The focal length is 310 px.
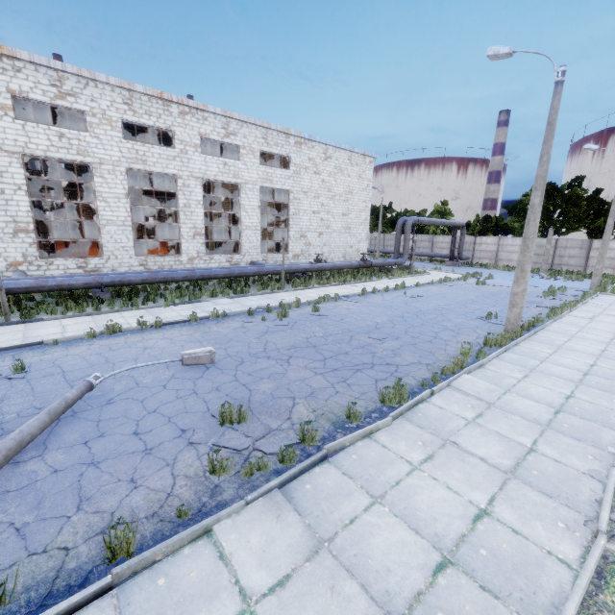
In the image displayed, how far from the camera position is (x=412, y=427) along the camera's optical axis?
5918mm

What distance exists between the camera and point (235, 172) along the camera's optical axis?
22.1 m

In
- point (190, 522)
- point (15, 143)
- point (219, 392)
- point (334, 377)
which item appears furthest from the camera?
point (15, 143)

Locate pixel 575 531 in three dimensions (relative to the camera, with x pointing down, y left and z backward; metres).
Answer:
(2.84, -3.39, -3.89)

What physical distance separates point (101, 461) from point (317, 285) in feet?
54.4

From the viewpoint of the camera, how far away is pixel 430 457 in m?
5.11

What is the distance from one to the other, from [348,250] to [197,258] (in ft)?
50.6

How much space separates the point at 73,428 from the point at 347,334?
809cm

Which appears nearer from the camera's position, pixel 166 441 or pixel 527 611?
pixel 527 611

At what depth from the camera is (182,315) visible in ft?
42.8

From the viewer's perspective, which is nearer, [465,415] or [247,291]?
[465,415]

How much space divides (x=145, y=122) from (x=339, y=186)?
16.4 metres

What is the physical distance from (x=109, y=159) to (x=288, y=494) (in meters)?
20.2

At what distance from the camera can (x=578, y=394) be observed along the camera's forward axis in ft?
24.2

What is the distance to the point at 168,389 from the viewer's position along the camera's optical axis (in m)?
7.03

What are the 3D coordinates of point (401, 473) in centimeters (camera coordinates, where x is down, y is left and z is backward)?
(257, -145, -476)

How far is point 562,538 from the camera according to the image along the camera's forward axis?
380 cm

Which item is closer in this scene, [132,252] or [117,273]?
[117,273]

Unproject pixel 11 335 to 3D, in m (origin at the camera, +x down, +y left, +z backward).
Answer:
(0.93, 9.74, -10.10)

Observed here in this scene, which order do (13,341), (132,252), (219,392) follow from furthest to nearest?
(132,252), (13,341), (219,392)

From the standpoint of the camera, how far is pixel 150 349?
9.33 m

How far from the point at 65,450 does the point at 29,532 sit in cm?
155

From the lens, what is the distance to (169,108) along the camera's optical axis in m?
18.7
